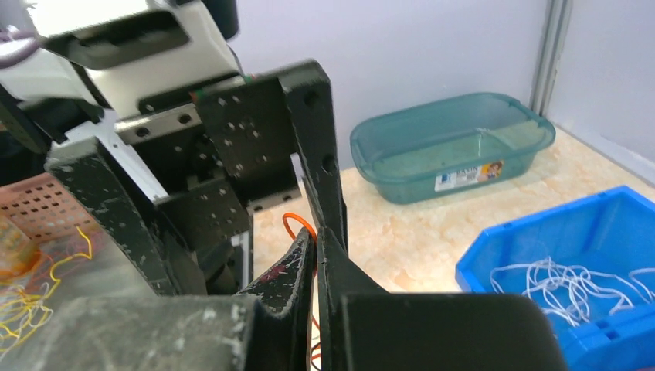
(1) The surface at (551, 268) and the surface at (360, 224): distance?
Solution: ~307mm
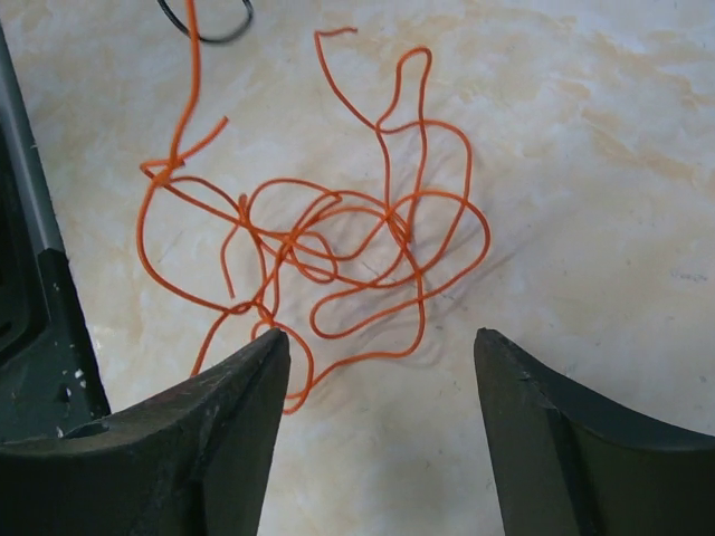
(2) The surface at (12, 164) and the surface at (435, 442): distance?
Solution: ~314mm
